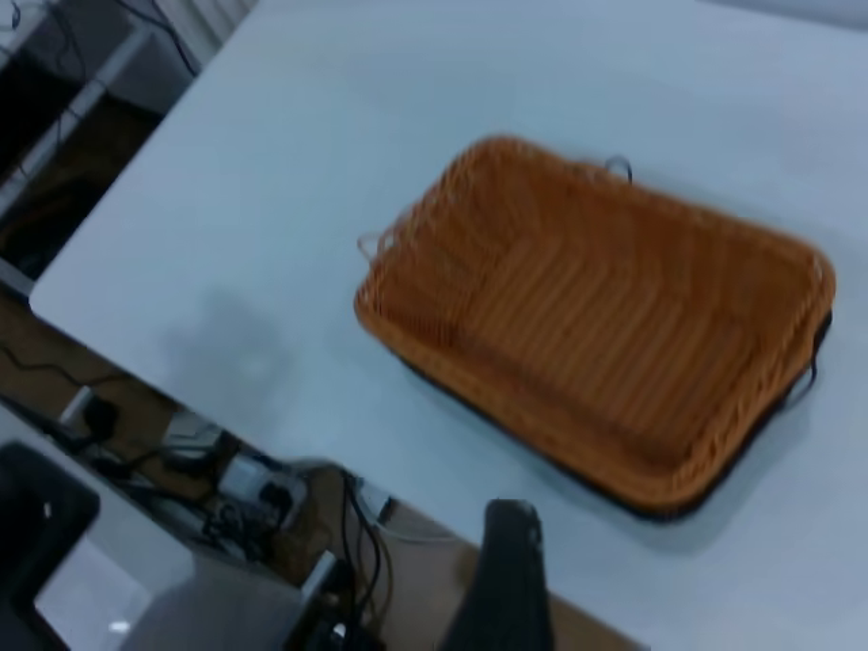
how wide would u say the brown basket is
=> 19.7 cm
Range to the brown basket?
=> 65.1 cm
